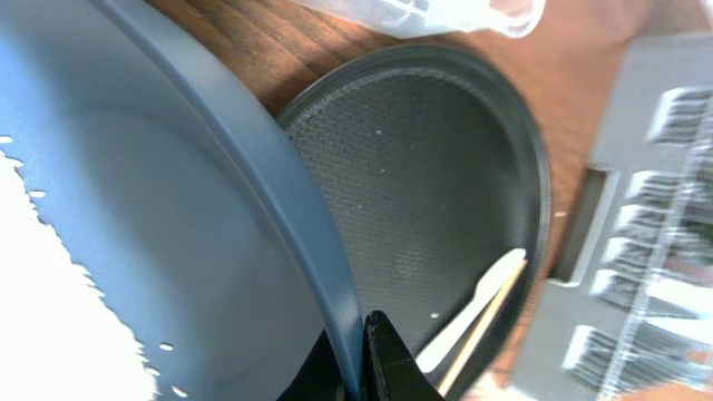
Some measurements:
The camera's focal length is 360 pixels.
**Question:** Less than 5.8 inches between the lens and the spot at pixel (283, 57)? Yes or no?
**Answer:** No.

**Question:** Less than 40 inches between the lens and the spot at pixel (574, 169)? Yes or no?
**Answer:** Yes.

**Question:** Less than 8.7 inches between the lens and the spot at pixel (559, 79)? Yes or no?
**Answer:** No.

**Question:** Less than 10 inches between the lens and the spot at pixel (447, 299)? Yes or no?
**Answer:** No.

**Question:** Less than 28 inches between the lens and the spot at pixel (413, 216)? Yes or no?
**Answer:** Yes.

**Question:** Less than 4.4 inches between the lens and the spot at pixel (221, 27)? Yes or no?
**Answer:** No.

